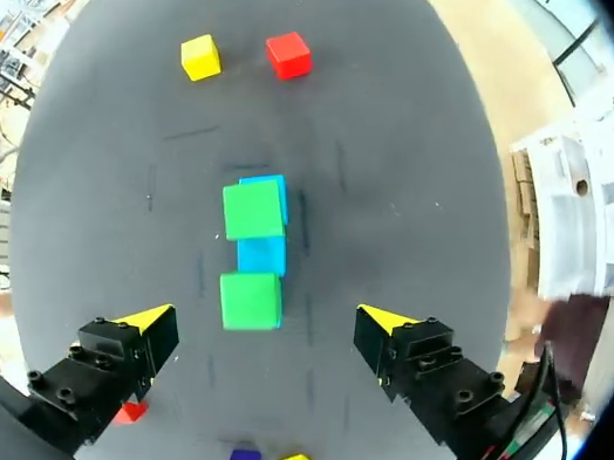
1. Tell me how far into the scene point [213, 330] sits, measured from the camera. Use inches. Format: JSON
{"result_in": 7.1}
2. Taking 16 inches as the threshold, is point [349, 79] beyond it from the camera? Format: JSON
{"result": false}
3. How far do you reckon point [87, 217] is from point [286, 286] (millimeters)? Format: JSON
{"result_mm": 215}
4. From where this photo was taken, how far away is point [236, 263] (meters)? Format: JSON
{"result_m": 0.184}
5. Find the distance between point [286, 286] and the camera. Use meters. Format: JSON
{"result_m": 0.185}
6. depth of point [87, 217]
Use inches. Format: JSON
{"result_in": 7.1}
